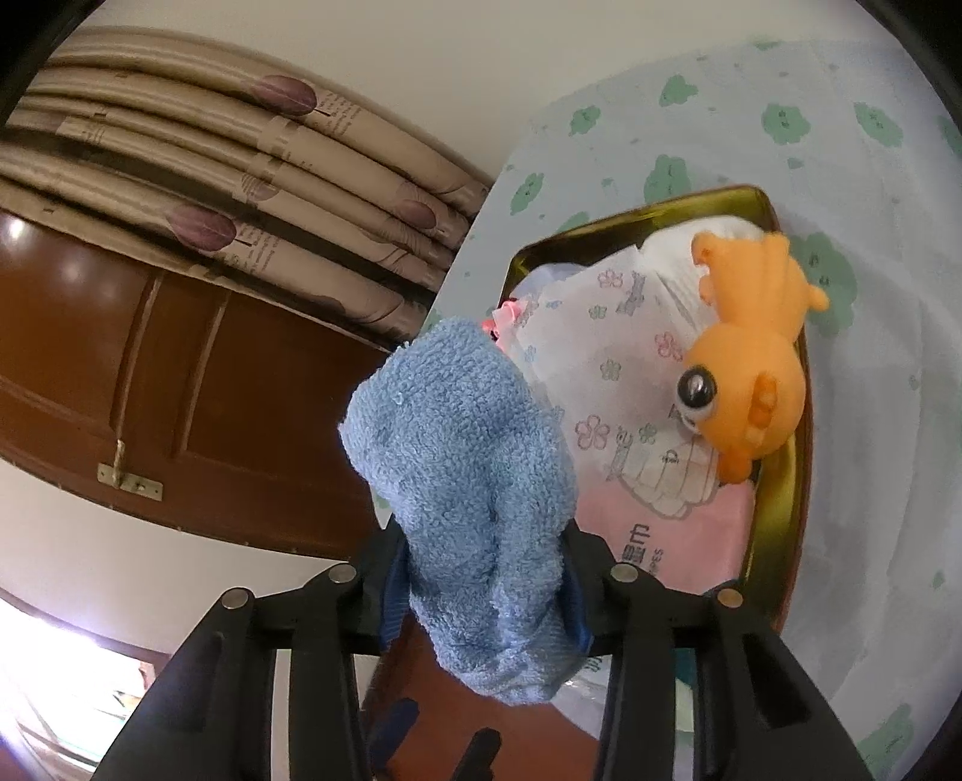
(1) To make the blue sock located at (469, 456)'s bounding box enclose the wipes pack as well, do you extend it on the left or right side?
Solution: right
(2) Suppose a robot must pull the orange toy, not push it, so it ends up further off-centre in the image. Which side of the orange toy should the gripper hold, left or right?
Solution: right
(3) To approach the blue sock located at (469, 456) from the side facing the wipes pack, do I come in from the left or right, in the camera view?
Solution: right
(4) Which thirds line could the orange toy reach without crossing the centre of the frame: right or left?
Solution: right
